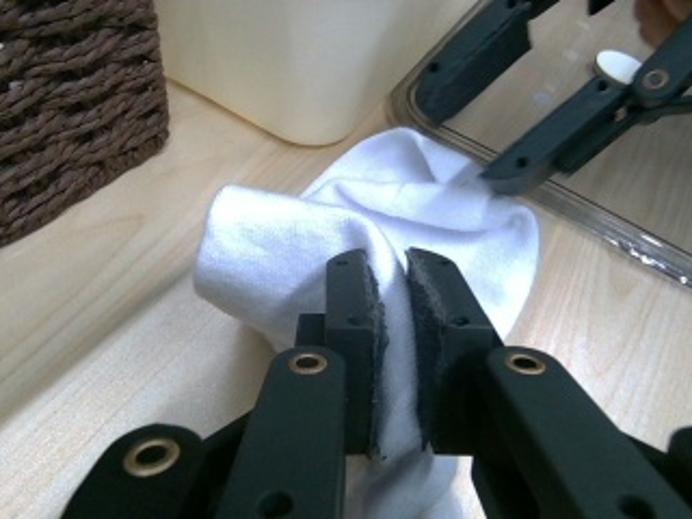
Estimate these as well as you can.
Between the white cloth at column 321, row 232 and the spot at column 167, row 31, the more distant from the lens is the spot at column 167, row 31.
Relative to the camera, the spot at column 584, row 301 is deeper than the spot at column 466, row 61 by 2 in.
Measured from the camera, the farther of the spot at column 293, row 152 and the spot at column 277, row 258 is the spot at column 293, row 152.
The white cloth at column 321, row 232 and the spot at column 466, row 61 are 3 in apart.
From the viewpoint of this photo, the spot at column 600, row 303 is 7 in away.
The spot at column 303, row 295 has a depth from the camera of 4 in.
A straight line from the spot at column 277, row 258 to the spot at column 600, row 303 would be 6 in long.
